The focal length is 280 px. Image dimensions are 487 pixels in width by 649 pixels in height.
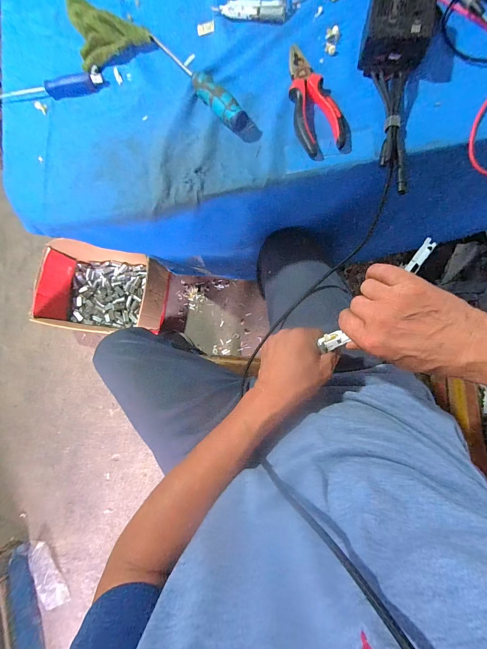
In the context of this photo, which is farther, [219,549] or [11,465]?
[11,465]

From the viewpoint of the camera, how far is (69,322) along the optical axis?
1024 millimetres

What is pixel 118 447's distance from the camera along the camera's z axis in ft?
3.282

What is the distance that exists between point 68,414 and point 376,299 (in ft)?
3.791

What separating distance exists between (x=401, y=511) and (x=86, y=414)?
3.542 ft

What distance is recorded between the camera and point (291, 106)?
14.94 inches

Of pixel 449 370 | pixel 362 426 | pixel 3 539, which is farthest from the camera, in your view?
pixel 3 539

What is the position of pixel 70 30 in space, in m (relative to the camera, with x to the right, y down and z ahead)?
(-0.277, -0.472, 0.452)

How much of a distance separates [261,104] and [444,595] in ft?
1.714

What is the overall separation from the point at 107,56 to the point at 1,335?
1.118 meters

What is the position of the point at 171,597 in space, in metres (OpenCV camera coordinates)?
(-0.058, 0.220, 0.227)

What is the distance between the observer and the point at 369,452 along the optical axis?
0.285 metres

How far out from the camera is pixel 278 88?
0.387 m

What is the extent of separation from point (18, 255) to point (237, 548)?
137.2 centimetres

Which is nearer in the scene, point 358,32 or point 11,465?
point 358,32

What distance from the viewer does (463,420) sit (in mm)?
702

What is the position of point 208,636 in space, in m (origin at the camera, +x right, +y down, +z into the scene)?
(-0.024, 0.213, 0.192)

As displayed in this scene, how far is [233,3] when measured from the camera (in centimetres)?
40.1

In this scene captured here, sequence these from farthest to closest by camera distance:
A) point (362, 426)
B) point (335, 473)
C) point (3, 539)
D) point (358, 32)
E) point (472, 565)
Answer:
1. point (3, 539)
2. point (358, 32)
3. point (362, 426)
4. point (335, 473)
5. point (472, 565)

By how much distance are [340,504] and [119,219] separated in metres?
0.451

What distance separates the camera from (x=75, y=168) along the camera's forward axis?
0.428 meters

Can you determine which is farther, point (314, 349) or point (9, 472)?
point (9, 472)

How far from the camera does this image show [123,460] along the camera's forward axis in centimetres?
98.9
